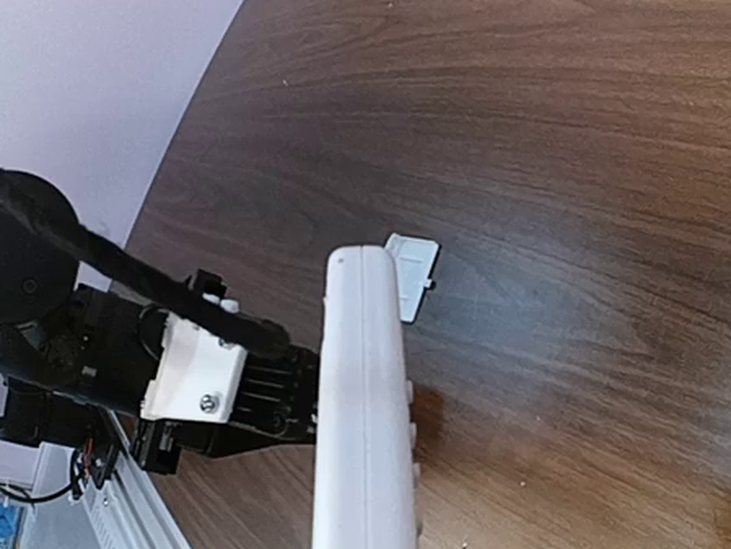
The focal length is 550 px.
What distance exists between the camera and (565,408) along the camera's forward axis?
23.1 cm

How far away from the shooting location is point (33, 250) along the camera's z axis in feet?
0.535

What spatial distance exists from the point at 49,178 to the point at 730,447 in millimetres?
810

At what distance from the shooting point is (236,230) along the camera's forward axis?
19.74 inches

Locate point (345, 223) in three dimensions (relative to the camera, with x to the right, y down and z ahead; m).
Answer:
(-0.014, -0.035, 0.386)

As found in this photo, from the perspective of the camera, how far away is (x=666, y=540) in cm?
17.8

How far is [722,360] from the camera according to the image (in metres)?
0.188

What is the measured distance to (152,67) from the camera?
74.6cm

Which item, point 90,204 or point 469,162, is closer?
point 469,162

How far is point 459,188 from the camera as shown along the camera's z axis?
12.65 inches

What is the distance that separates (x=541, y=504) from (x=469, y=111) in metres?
0.234

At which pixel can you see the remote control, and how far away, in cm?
(362, 471), 8.4 cm

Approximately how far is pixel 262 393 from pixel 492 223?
0.163 m

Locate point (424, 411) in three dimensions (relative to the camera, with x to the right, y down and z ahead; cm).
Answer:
(3.1, 7.2, 28.6)

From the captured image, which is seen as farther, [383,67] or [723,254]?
[383,67]

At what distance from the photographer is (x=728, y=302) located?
7.61 inches

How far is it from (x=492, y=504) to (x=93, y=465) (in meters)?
0.504

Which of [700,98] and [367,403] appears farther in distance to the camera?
[700,98]
